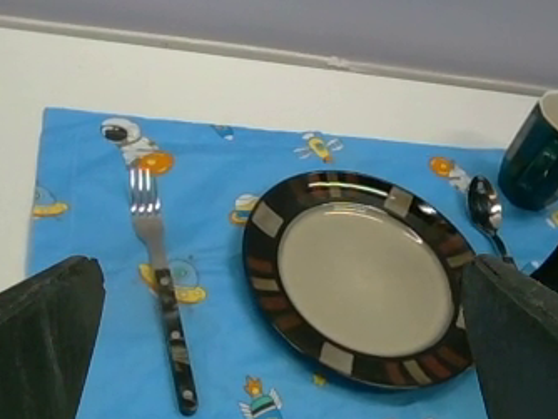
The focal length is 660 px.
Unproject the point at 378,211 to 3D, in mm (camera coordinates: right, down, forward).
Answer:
(94, 1, 614)

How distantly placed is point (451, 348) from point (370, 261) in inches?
4.06

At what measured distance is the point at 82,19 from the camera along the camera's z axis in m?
0.711

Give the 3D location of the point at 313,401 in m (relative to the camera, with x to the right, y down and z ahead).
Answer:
(0.025, 0.139, 0.476)

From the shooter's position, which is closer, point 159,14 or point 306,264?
point 306,264

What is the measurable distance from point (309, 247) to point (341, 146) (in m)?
0.159

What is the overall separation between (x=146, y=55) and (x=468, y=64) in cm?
42.2

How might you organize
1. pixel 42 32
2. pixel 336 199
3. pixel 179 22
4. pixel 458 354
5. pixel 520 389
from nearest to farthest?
pixel 520 389
pixel 458 354
pixel 336 199
pixel 42 32
pixel 179 22

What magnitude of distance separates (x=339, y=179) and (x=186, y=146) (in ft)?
0.486

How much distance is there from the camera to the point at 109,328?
47.2 centimetres

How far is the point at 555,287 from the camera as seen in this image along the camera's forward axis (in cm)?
52.5

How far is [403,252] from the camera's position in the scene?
0.594m

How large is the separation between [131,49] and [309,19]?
208mm

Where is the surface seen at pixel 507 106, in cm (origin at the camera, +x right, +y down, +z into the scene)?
(29.7, -13.5, 83.5)

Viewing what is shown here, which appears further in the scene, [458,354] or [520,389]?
[458,354]

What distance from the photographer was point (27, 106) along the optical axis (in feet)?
1.975

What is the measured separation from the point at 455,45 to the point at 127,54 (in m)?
0.410

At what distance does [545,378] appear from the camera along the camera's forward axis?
9.9 centimetres

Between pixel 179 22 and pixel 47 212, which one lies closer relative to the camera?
pixel 47 212

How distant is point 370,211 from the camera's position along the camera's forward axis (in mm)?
613

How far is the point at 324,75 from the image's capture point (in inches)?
30.21

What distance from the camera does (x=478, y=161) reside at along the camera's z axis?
735 mm

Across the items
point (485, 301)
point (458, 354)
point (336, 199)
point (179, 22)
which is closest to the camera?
point (485, 301)
